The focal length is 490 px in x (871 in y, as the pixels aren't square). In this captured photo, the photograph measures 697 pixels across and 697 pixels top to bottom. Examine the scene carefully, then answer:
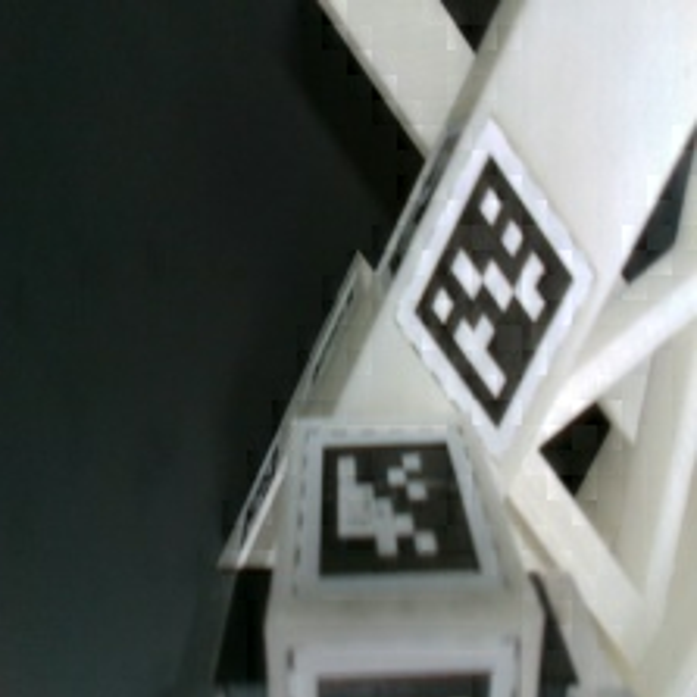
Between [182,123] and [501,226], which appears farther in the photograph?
[182,123]

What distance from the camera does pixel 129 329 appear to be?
0.19 metres

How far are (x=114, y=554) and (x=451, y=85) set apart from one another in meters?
0.17

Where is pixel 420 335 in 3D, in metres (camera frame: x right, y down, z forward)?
(0.013, -0.001, 0.090)

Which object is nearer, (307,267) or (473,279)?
(473,279)

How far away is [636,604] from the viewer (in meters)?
0.11

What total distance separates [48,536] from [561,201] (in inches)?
8.05

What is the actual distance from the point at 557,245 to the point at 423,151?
7.1cm

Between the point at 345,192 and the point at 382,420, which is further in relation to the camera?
the point at 345,192

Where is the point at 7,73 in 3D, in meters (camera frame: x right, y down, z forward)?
(-0.125, -0.057, 0.181)

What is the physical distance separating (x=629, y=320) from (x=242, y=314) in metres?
0.13

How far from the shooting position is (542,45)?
84mm

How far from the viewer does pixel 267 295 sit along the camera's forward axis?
0.618ft

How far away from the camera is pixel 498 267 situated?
8.8 centimetres

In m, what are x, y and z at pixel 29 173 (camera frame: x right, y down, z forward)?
(-0.119, -0.037, 0.185)

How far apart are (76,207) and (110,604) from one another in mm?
91

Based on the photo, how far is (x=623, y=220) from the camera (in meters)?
0.09

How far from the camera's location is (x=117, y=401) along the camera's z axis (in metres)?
0.20

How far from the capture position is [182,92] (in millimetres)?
180

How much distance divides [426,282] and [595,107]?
0.109 ft

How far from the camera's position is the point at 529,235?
0.09m
